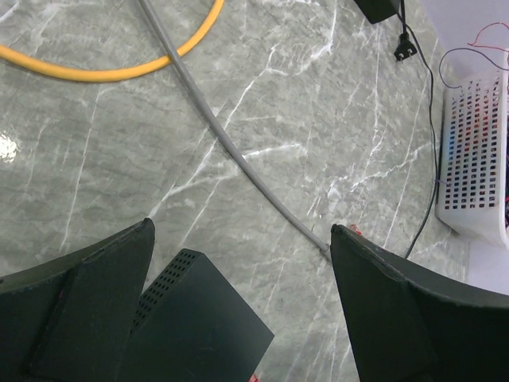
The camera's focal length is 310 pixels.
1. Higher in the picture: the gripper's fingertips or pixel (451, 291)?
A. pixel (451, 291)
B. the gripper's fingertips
B. the gripper's fingertips
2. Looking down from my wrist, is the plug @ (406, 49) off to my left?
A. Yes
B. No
B. No
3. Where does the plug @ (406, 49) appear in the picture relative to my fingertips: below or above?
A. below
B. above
B. above
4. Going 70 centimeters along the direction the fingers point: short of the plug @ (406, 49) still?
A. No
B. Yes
A. No
